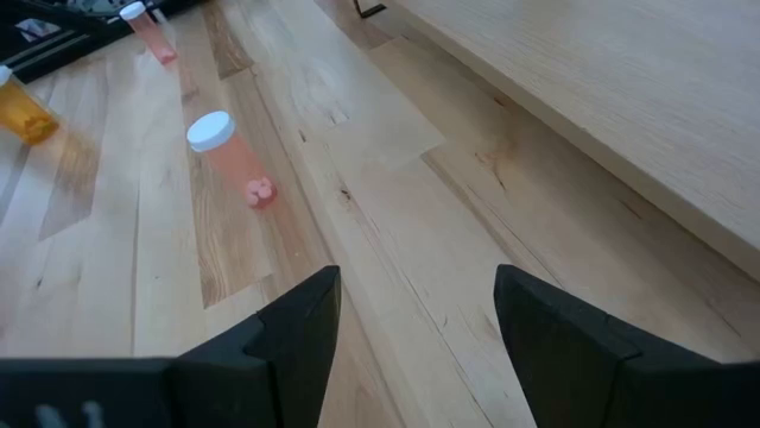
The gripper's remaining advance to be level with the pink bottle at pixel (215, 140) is 12.1cm.
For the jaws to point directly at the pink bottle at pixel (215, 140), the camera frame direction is up.
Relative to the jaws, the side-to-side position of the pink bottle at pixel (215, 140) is 10.6cm left.
